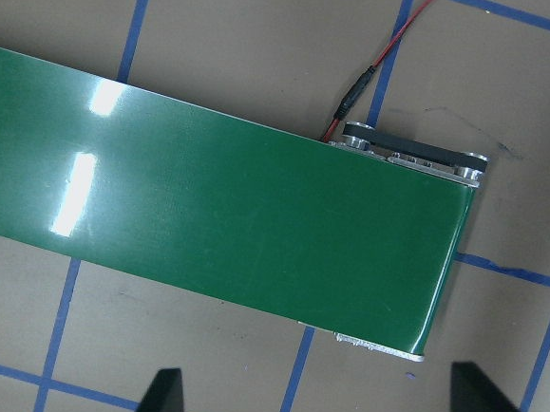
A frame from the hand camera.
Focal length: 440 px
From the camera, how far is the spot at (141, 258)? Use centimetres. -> About 37.3 cm.
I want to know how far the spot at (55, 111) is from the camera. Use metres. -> About 0.367 m.
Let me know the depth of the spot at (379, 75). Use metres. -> About 0.424 m.
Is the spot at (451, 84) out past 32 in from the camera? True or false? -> False.
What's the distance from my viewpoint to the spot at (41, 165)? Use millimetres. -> About 370 mm.
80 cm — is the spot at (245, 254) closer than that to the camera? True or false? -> True.
